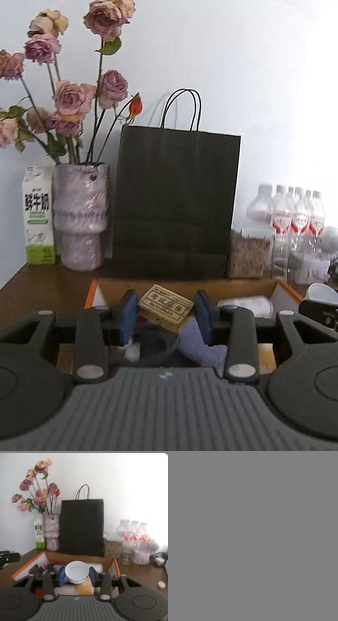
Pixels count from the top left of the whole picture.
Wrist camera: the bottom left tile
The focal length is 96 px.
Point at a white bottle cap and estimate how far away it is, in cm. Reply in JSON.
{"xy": [77, 573], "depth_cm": 13.5}
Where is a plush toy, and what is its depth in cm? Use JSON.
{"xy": [83, 587], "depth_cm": 24.8}
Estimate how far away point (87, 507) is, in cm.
48.5
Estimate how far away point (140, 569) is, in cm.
40.0
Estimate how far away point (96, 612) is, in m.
0.042
